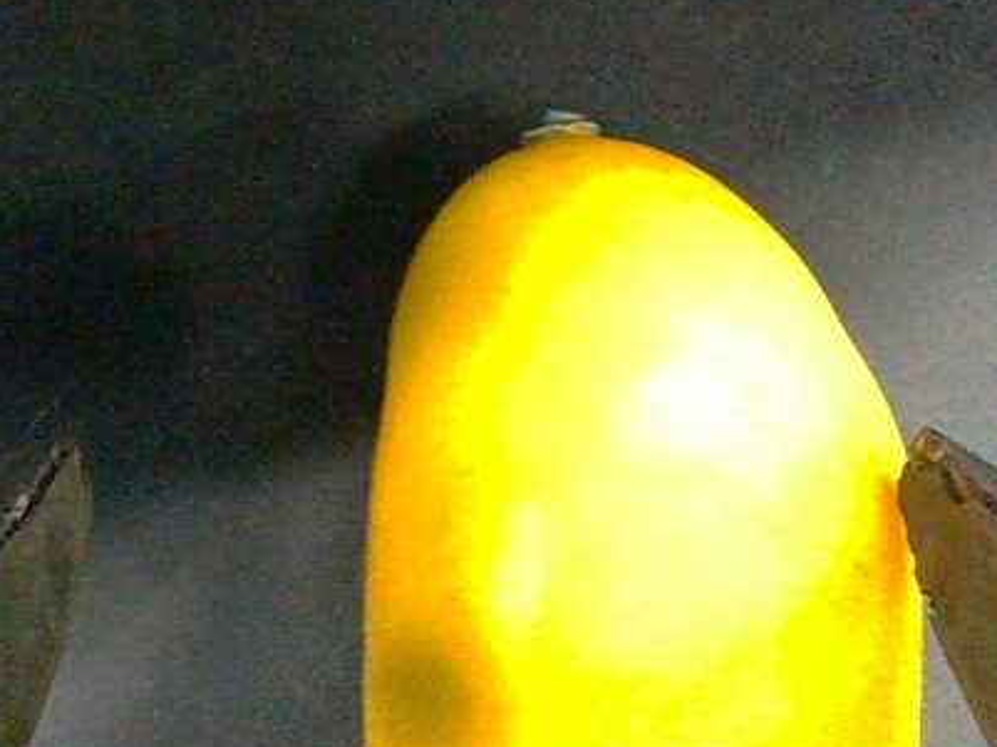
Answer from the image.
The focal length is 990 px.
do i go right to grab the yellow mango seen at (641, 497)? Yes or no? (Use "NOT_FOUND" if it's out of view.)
yes

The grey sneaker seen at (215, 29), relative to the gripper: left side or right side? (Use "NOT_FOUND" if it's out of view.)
NOT_FOUND

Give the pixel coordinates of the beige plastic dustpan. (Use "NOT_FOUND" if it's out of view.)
NOT_FOUND

